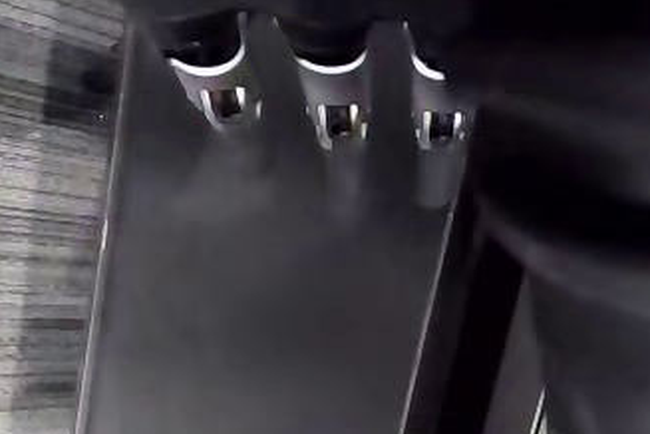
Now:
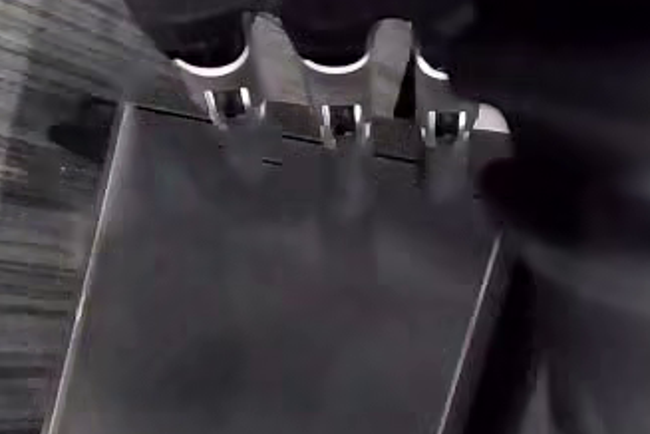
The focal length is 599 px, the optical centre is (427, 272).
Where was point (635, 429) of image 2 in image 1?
on the gripper
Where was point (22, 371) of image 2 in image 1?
[77, 323]
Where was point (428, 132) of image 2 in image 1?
on the gripper
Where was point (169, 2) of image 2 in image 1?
on the gripper
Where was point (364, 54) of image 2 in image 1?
on the gripper
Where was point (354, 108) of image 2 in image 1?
on the gripper
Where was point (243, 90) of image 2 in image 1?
on the gripper
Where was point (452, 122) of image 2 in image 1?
on the gripper
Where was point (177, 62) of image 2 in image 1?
on the gripper
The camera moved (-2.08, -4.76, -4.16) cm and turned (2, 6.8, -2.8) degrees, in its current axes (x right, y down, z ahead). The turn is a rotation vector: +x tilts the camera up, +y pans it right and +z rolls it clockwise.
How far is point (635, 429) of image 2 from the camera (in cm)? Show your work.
Same point in image 1: it moves with the camera, so can't triangulate
Estimated depth ~ 6.3 cm
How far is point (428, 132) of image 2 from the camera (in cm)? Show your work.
Same point in image 1: it moves with the camera, so can't triangulate
Estimated depth ~ 14.7 cm
